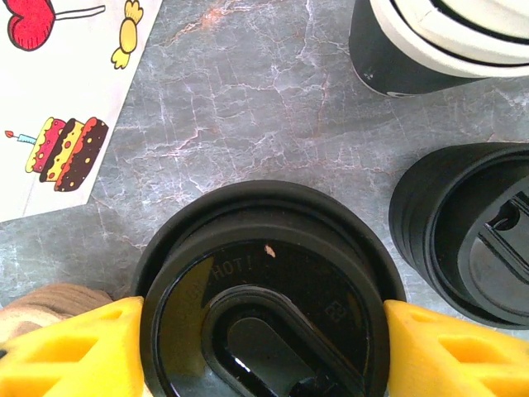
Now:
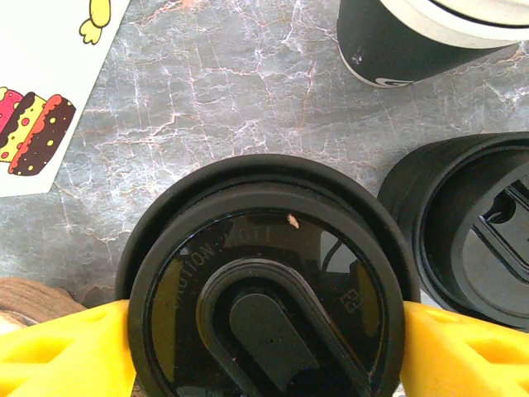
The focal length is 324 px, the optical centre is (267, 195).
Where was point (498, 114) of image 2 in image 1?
[507, 118]
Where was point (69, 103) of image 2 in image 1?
[102, 124]
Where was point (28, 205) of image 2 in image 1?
[69, 216]
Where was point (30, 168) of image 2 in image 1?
[72, 184]
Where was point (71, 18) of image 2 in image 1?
[104, 49]
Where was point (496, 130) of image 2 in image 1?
[505, 134]
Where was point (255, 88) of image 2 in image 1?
[272, 102]
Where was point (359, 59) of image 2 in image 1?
[370, 75]
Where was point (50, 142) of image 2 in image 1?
[87, 160]
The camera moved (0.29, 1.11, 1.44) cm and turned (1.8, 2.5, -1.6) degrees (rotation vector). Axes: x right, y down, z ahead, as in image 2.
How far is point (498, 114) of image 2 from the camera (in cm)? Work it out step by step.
Same point in image 1: (507, 118)
Lens distortion: small
Without the rotation = (507, 118) rotated by (-1.8, -2.5, 1.6) degrees = (486, 137)
Parallax in y = 137 - 114 = 23 px
Pixels from centre = 137 - 195 = -58 px
Depth = (focal length * move down - pixels from centre * move ahead) / parallax = (324 * 1.11 - (-58) * 1.44) / 23 = (359.64 - (-83.52)) / 23 = 443.16 / 23 = 19.3 cm
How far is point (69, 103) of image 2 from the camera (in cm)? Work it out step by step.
Same point in image 1: (102, 124)
Lens distortion: small
Without the rotation = (102, 124) rotated by (-1.8, -2.5, 1.6) degrees = (87, 128)
Parallax in y = 128 - 103 = 25 px
Pixels from centre = 128 - 195 = -67 px
Depth = (focal length * move down - pixels from centre * move ahead) / parallax = (324 * 1.11 - (-67) * 1.44) / 25 = (359.64 - (-96.48)) / 25 = 456.12 / 25 = 18.2 cm
